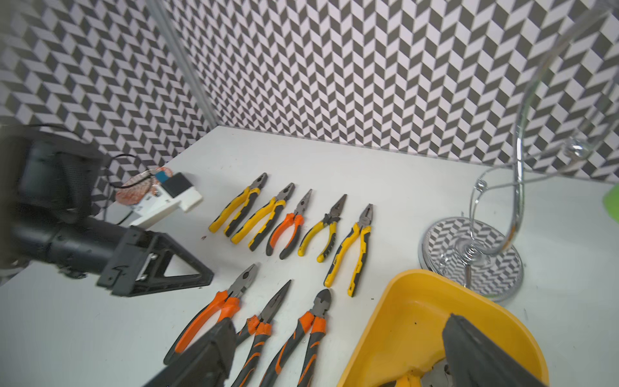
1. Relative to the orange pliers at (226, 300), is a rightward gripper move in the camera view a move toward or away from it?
Away from.
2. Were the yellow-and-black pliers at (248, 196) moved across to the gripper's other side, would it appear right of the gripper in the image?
Yes.
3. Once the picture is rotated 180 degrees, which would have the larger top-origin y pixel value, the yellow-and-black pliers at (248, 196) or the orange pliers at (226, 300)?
The yellow-and-black pliers.
